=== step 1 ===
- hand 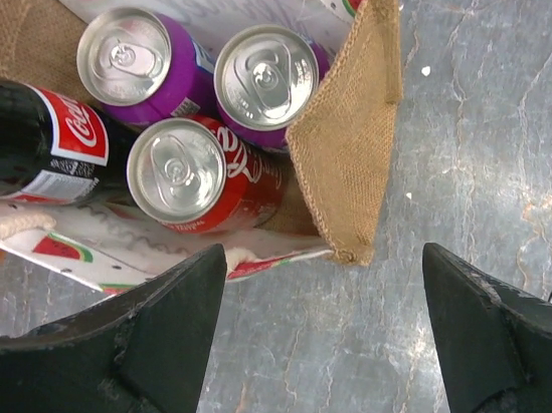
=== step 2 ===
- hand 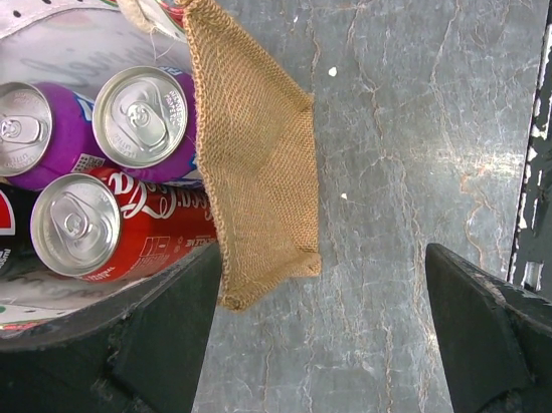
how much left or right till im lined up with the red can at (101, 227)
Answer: 0.114 m to the left.
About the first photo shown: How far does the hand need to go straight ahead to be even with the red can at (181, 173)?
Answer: 0.057 m.
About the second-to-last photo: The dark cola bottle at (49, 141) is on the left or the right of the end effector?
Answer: Left.
